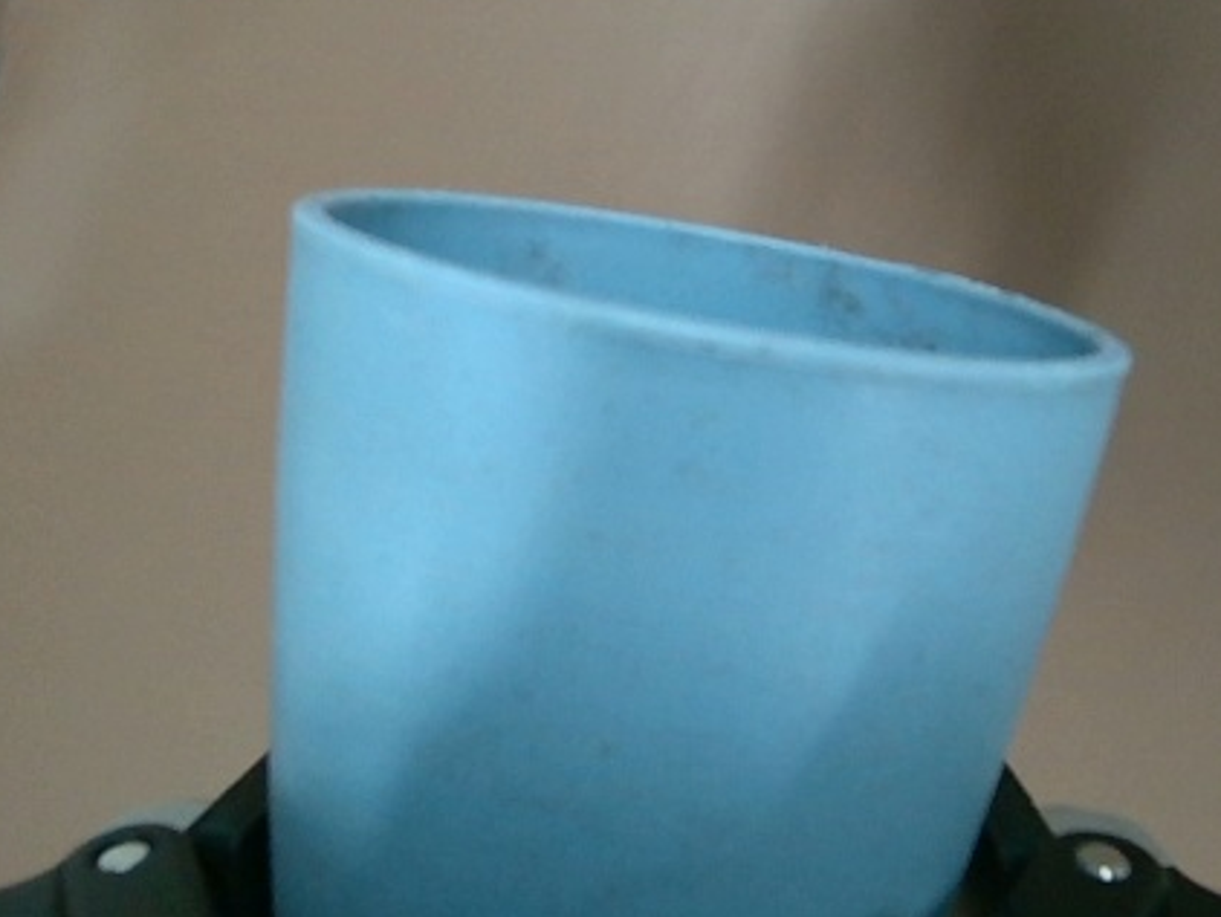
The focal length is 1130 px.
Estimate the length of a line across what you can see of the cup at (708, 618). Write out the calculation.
Actual size ≈ 7.2 cm
Opposite edges: (274, 601), (1043, 632)
Apparent size = √((1043 − 274)² + (632 − 601)²) = 770 px
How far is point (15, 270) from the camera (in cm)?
51.2
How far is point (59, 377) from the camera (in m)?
0.51
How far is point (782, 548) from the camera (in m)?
0.09
